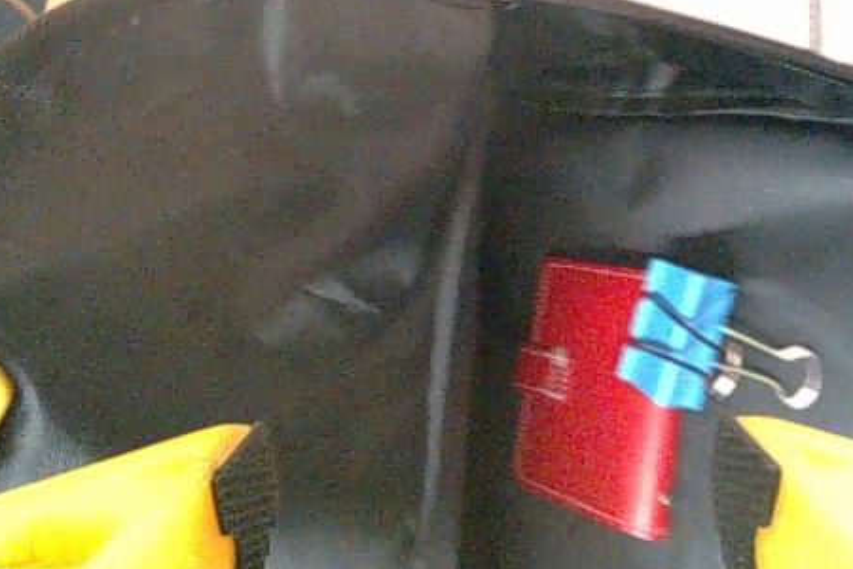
The red pouch left of the gripper?
1: No
2: Yes
Answer: 1
From this vantage point, how far off is the red pouch?
1: 330 mm
2: 522 mm
Answer: 1
